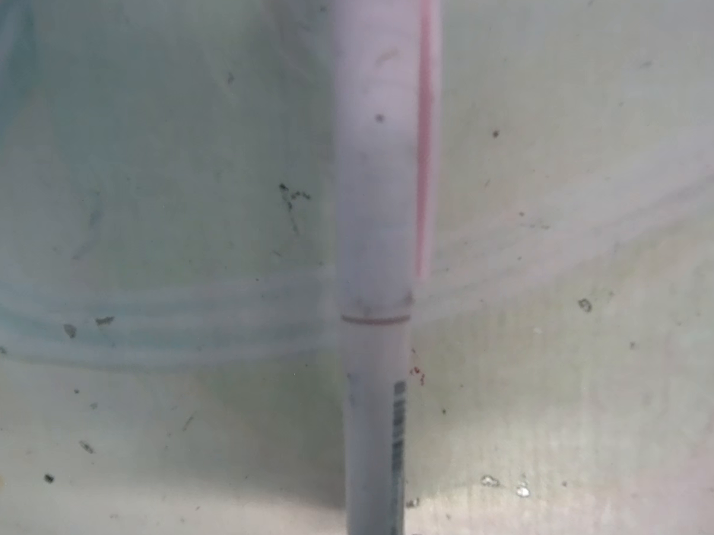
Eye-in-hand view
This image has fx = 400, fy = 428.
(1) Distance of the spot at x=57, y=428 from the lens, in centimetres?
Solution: 10.4
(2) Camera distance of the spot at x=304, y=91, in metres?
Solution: 0.092
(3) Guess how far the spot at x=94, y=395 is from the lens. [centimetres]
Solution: 10.3
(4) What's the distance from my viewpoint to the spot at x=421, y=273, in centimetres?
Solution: 9.4
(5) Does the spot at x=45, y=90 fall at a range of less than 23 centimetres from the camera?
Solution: yes
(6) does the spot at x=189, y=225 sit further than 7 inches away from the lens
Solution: no
